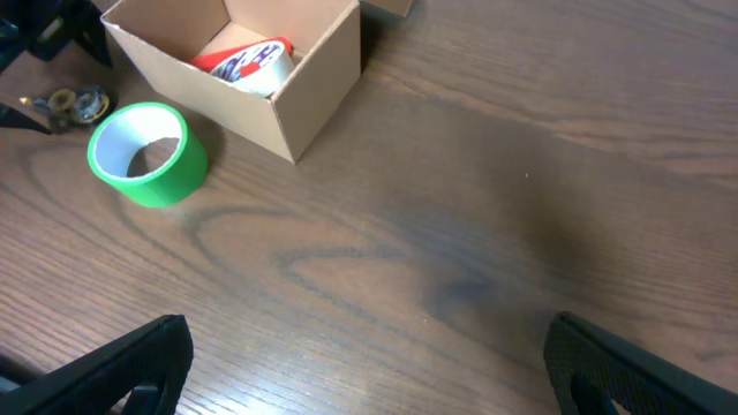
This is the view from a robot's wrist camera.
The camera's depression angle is 67°.
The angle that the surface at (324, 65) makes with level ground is 90°.
